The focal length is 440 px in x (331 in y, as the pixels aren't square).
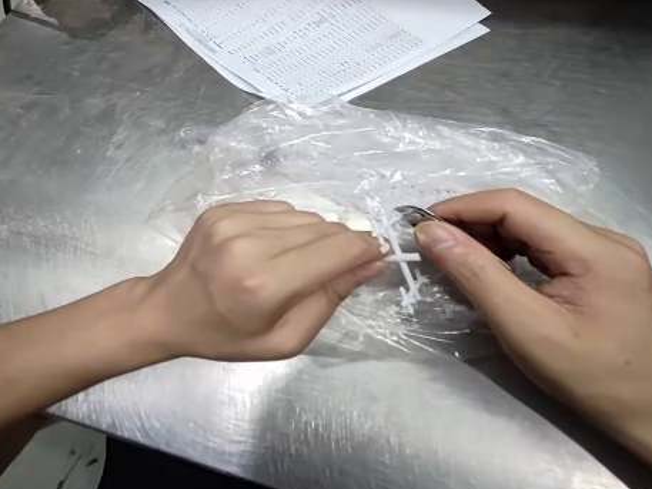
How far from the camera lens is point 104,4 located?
0.35 metres

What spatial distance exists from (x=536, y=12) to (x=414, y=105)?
16.7cm

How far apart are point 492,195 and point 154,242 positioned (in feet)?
0.70

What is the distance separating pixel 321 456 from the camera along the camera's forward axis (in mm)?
283

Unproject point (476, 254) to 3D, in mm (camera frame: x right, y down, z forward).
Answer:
(64, 2, 219)

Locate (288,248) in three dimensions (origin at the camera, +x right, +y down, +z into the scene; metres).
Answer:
(-0.017, 0.001, 0.207)

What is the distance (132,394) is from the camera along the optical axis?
28.5 cm

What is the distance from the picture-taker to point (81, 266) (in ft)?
0.98

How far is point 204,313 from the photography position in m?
0.22

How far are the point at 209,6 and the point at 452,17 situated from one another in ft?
0.71

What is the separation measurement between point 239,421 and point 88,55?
38.5 cm

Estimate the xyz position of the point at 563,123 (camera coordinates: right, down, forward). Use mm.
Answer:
(170, -116, 333)

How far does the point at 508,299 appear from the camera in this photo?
0.21 m

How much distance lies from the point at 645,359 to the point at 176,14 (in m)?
0.43

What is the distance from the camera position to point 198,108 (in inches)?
12.85

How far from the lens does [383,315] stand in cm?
29.9

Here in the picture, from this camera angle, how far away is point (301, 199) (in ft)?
1.01

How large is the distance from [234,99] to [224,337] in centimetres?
23.1
